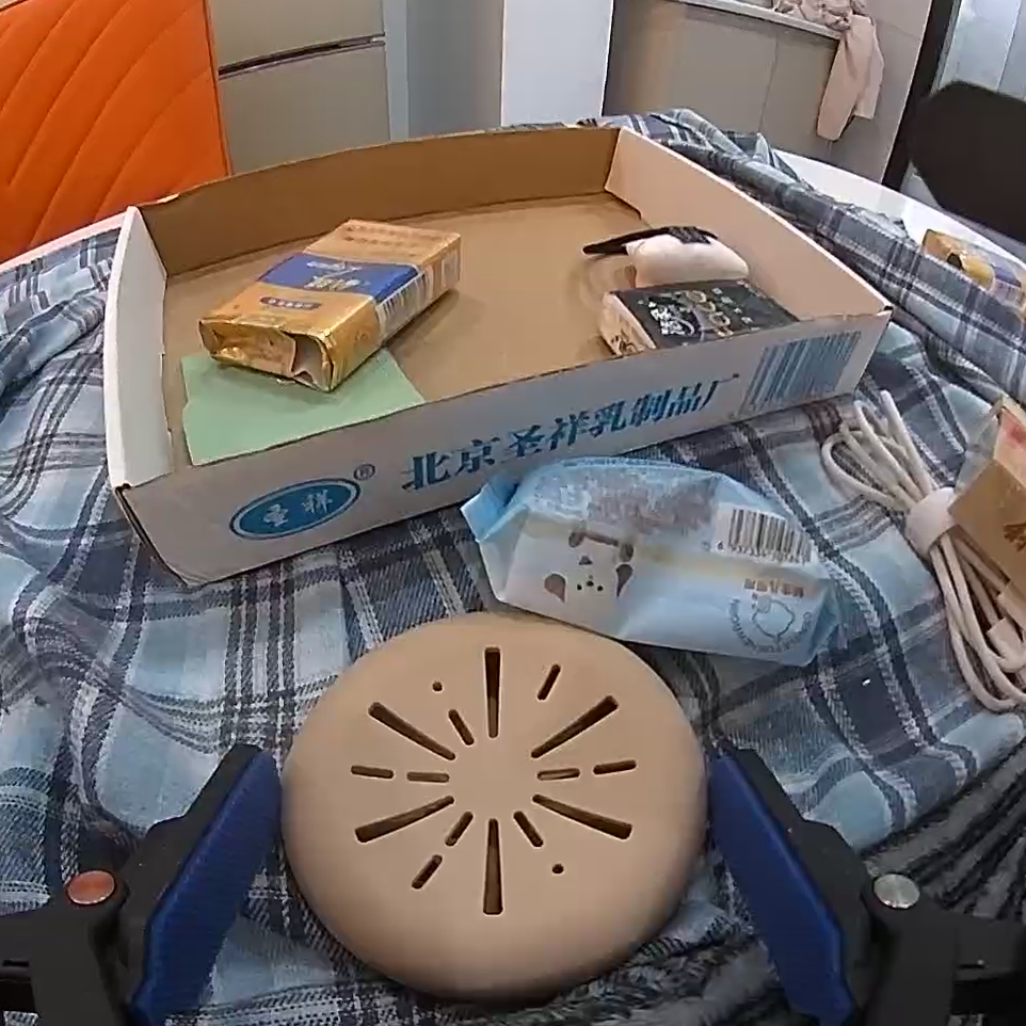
1. Reading the scene left to right like a line of text, which comes first, the gold cigarette pack seen at <333, 306> or the black tissue pack seen at <695, 317>?
The gold cigarette pack.
2. Is there more horizontal room between the cardboard box seen at <322, 498> and the right edge of the photo than between it and the left edge?
Yes.
3. If this photo were mirrored by mistake, on which side of the black tissue pack seen at <695, 317> would the gold cigarette pack seen at <333, 306> appear, left or right?
Right.
4. Moving sideways, through which edge could the cardboard box seen at <322, 498> leave the frame after the shorter trip: left or right?
Left.
